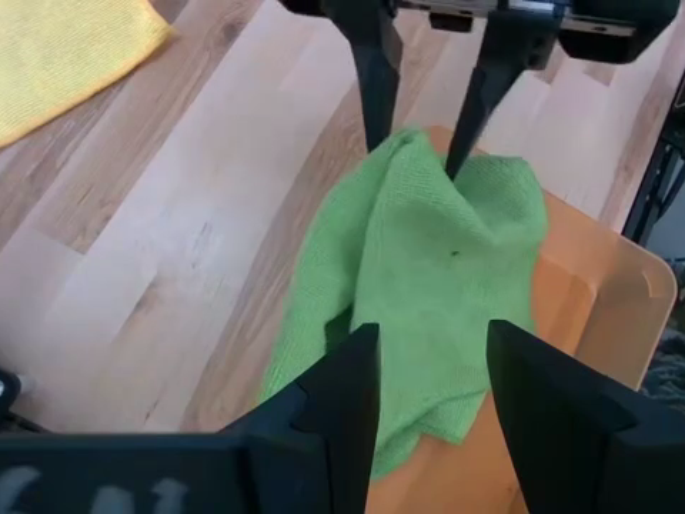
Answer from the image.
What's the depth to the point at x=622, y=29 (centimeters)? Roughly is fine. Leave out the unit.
19
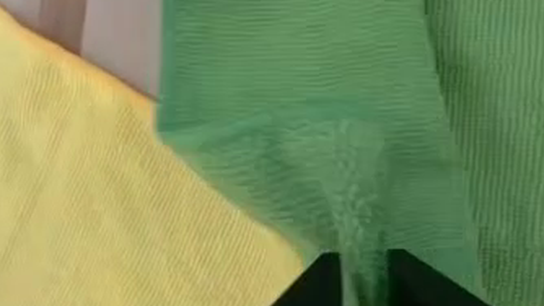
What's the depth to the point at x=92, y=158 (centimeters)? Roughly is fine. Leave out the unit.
23
